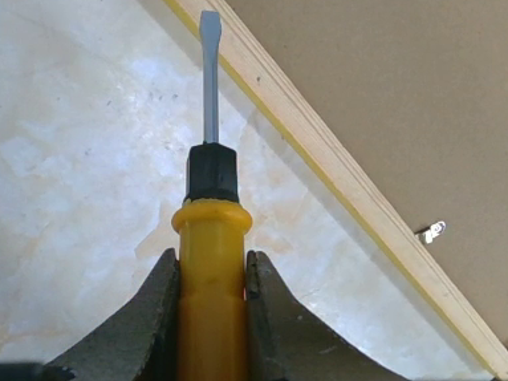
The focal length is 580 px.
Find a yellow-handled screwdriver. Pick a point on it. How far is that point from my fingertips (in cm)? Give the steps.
Where the fingertips would meet: pixel (217, 267), depth ~ 14.9 cm
Yellow-handled screwdriver: pixel (212, 272), depth ~ 12.3 cm
Forward = object depth - fingertip depth = 12.3 - 14.9 = -2.6 cm
Right of the fingertips ~ -0.1 cm
Down from the fingertips ~ -0.2 cm
Distance = sqrt(forward**2 + right**2 + down**2) = sqrt((-2.6)**2 + (-0.1)**2 + (-0.2)**2) = 2.6 cm
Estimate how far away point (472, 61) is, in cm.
28.3
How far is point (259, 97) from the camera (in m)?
0.255
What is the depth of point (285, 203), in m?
0.285
